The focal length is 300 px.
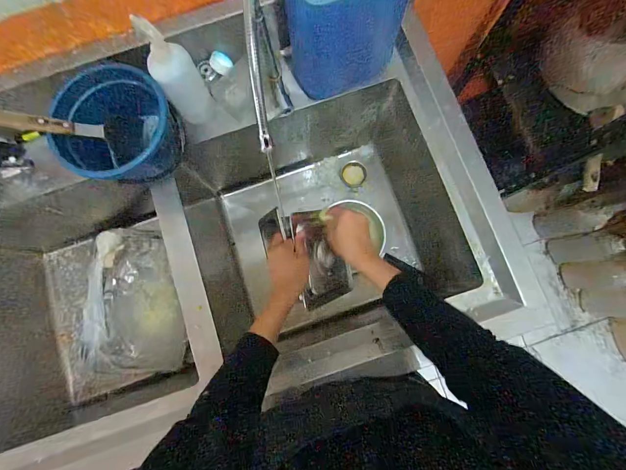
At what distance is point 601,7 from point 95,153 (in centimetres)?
80.7

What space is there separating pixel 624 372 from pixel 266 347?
5.021ft

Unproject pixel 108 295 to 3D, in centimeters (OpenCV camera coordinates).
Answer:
(-56.5, 16.8, 84.2)

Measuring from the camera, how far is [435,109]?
1.934 ft

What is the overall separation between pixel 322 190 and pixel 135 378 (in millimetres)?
726

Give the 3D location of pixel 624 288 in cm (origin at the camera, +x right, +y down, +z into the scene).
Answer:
(114.7, 19.6, 111.8)

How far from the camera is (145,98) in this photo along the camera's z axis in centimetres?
55.4

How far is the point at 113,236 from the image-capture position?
33.36 inches

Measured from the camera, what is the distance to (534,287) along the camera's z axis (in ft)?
4.545

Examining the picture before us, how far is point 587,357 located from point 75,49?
6.283ft

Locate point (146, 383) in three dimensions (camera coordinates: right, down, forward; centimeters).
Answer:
(-44.9, 40.1, 82.1)

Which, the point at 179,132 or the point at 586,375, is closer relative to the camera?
the point at 179,132

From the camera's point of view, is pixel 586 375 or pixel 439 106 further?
pixel 586 375

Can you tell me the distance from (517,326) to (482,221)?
3.871ft

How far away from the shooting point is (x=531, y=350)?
4.519ft

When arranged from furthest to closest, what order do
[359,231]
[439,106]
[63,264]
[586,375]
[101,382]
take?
[586,375]
[63,264]
[101,382]
[439,106]
[359,231]

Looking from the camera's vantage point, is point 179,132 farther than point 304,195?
No

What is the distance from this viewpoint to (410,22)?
577 mm

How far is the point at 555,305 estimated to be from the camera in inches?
51.82

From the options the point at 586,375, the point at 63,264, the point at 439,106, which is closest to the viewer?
the point at 439,106

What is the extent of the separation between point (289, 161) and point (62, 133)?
0.536 metres

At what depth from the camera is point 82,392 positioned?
77.5cm

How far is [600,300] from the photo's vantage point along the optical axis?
4.105ft
